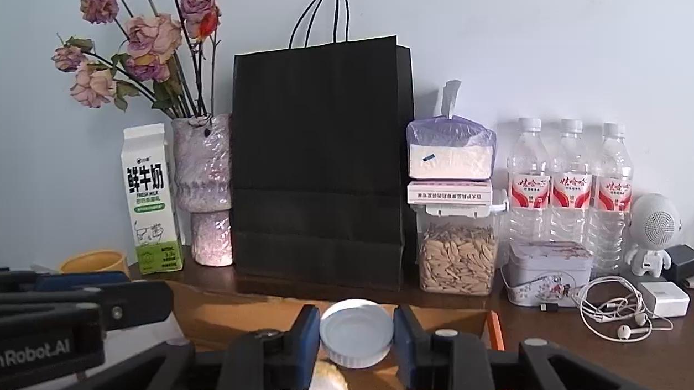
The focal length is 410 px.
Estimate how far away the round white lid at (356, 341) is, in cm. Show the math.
Physical size ≈ 2.3 cm
Edges: (356, 299), (356, 368)
Apparent size = 368 - 299 = 69 px
Depth = focal length · physical size / apparent size = 410 · 2.3 / 69 = 13.7 cm
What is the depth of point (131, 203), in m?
0.569
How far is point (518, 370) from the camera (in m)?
0.086
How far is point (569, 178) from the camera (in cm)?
50.1
